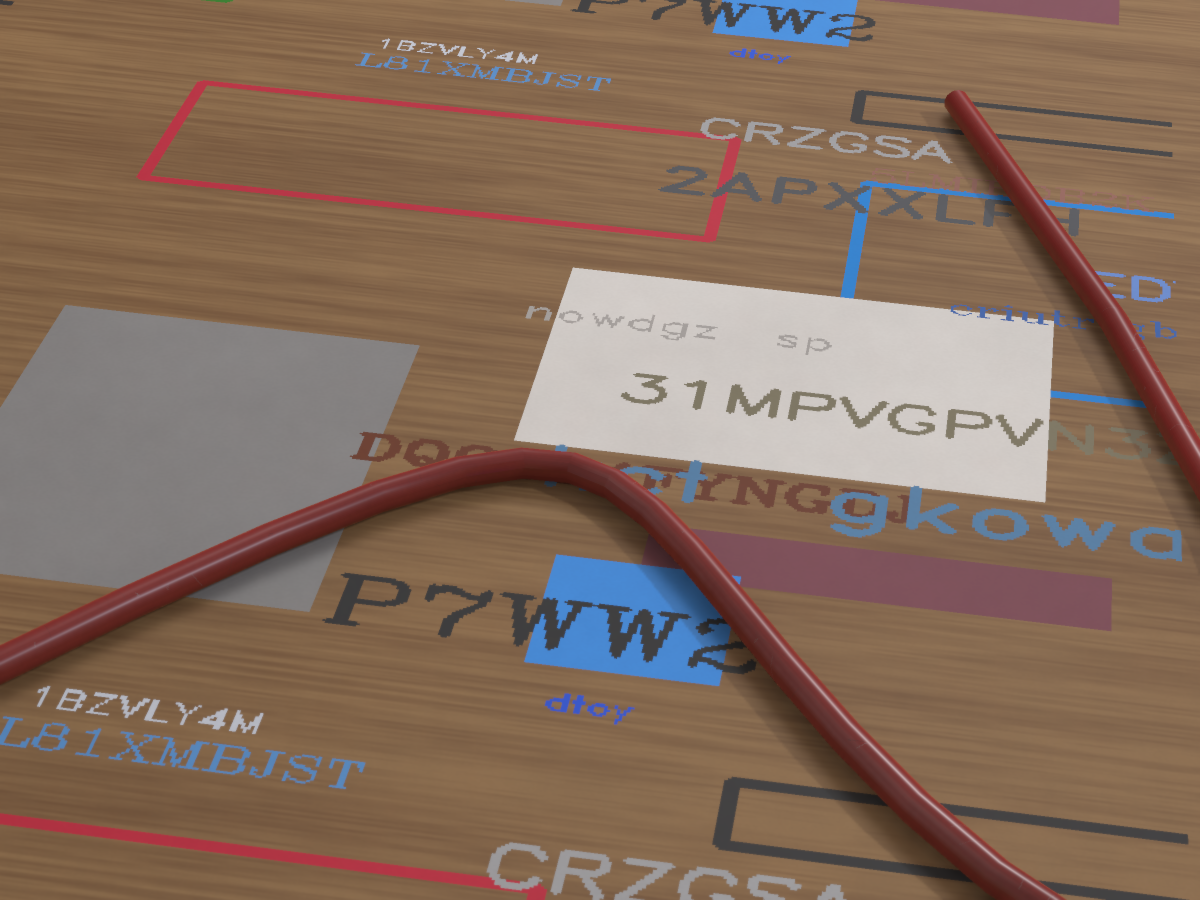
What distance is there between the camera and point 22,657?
58.8cm

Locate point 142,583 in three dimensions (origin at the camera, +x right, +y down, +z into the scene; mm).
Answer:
(-87, 25, 608)

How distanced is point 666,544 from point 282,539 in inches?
3.00

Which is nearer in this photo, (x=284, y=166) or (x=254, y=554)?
(x=254, y=554)

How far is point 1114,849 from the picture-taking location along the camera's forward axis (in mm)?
562

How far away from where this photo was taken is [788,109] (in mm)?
830

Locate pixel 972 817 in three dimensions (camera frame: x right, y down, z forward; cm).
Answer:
(6.6, 6.5, 56.8)

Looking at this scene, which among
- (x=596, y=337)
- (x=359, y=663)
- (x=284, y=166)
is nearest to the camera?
(x=359, y=663)

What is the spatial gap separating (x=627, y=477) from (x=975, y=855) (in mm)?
135

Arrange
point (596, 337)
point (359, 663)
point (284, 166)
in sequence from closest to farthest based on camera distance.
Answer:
point (359, 663) → point (596, 337) → point (284, 166)

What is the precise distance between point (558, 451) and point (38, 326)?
0.423 ft

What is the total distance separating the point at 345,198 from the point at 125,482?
14.1 centimetres

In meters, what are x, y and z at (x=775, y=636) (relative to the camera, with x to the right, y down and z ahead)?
(0.033, 0.035, 0.603)

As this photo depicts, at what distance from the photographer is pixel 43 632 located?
59.2 centimetres

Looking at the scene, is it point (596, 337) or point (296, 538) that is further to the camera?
point (596, 337)

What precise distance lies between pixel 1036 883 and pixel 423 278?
25.3 cm

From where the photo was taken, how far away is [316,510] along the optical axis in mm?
634

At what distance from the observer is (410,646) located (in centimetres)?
60.6

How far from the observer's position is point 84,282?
727 mm

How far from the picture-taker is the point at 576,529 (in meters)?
0.646

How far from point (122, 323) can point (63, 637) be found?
0.133 metres

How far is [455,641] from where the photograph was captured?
608mm

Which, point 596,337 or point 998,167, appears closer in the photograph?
point 596,337
